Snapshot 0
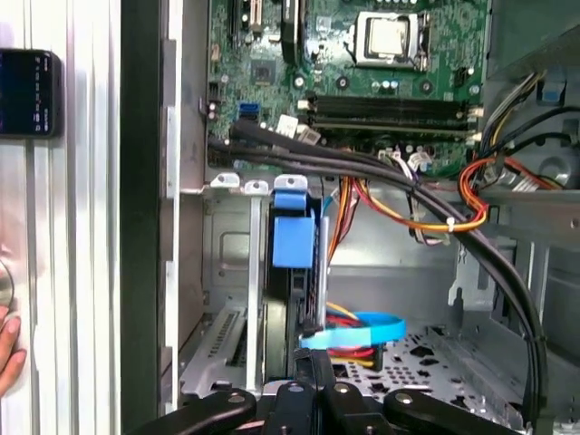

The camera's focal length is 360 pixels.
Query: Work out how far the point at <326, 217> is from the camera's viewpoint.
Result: 19.9 cm
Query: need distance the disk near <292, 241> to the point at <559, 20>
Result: 23.7 cm
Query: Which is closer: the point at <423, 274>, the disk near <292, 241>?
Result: the disk near <292, 241>
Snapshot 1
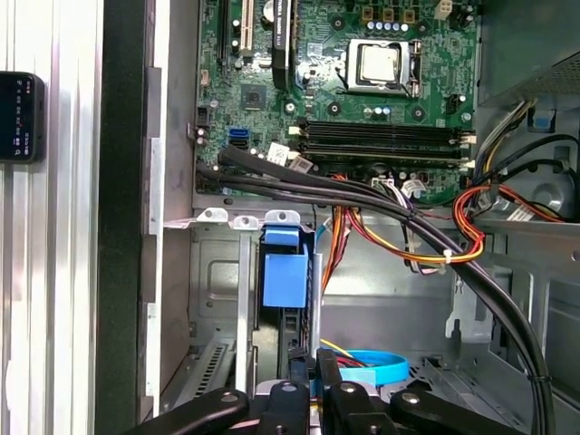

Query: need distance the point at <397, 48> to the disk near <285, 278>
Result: 24.2 cm
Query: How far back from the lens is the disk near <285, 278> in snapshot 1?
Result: 17.6 cm
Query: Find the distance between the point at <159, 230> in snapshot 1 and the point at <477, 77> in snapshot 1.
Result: 31.1 cm
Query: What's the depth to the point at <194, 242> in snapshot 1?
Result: 32.8 cm
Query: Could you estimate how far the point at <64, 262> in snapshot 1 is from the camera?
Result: 33.0 cm
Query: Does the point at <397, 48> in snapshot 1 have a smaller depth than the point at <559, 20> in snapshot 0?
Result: no
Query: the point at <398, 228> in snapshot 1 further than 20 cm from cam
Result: yes
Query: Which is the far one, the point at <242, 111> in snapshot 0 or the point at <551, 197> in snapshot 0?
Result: the point at <242, 111> in snapshot 0
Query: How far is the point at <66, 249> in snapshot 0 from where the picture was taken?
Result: 34.9 cm
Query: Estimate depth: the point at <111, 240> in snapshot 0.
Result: 34.8 cm
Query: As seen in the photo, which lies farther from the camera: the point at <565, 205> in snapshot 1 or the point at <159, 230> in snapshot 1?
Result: the point at <565, 205> in snapshot 1
